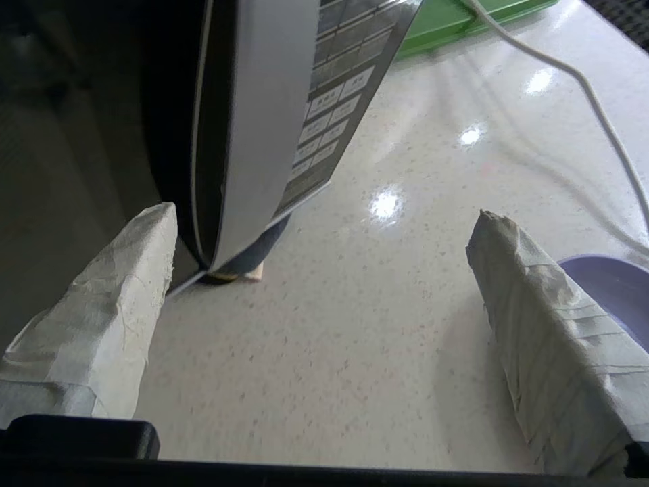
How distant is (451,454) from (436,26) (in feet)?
1.31

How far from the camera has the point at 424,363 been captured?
335mm

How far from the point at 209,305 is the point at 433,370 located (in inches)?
6.82

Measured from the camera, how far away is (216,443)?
0.26 metres

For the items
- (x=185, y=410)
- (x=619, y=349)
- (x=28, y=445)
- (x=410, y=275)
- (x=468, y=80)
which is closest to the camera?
(x=28, y=445)

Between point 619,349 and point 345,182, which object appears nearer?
point 619,349

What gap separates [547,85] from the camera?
19.45 inches

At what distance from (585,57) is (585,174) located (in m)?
0.17

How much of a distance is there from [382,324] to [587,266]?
0.624 ft

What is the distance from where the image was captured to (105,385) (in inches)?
2.89

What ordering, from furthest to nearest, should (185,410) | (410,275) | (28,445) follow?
(410,275), (185,410), (28,445)

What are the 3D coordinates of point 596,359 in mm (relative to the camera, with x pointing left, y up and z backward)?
(-47, -20, -80)

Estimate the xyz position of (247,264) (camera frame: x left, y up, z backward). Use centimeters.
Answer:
(5.4, -1.4, -30.1)

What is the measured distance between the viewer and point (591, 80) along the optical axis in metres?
0.52

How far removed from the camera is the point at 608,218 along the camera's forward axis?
443 mm

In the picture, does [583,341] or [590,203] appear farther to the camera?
[590,203]

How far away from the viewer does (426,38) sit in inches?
17.88

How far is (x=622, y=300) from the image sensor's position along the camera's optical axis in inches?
15.62

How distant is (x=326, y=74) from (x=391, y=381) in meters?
0.23

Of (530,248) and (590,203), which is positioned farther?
(590,203)

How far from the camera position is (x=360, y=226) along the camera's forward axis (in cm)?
36.2

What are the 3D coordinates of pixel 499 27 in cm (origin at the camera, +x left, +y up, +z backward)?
(-18.3, 22.8, -47.8)

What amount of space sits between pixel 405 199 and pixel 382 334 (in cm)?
12.3
